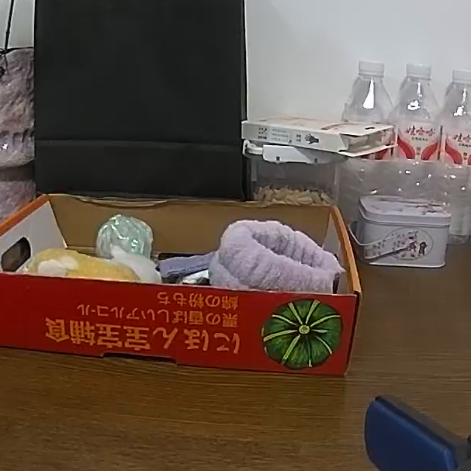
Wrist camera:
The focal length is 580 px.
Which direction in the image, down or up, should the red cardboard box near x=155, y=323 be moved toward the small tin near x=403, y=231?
Up

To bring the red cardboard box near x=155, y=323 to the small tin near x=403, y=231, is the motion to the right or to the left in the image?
Right

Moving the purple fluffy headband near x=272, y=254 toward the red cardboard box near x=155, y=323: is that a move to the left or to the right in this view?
Left

